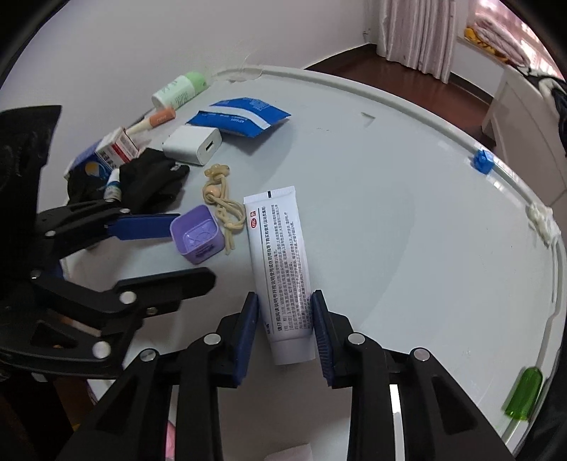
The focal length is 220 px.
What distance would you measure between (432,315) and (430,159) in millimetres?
142

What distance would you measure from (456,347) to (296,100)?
0.934 feet

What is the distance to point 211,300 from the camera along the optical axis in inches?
5.26

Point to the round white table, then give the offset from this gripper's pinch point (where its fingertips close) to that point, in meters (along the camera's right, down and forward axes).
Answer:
(408, 184), offset (0.098, -0.086, 0.022)

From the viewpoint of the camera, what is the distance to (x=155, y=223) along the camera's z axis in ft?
0.443

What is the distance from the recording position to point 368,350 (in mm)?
68

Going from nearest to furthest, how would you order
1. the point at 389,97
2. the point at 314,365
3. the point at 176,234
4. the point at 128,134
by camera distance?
the point at 314,365 → the point at 176,234 → the point at 389,97 → the point at 128,134

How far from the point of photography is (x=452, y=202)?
0.459 feet

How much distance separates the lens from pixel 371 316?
0.385 feet

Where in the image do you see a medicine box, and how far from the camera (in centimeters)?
[113,153], 17.4 centimeters

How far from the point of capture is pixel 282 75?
25.1 cm

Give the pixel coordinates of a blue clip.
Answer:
(482, 161)

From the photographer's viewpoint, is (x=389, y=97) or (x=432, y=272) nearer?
(x=432, y=272)

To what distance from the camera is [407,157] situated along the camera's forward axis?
163 millimetres

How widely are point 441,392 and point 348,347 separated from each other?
40mm

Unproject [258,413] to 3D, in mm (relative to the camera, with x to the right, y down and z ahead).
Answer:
(-16, 98, 100)

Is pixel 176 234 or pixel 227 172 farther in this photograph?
pixel 227 172

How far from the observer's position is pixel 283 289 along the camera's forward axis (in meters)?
0.115

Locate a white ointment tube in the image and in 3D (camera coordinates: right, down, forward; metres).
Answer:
[280,270], at (-0.003, 0.013, 0.120)

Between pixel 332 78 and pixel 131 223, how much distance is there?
28.9 centimetres

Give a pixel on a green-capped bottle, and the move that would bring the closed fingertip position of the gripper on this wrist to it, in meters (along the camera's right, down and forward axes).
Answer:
(179,90), offset (-0.155, -0.263, 0.099)

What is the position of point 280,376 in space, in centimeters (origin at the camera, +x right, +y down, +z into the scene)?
(-0.3, 7.5, 11.0)
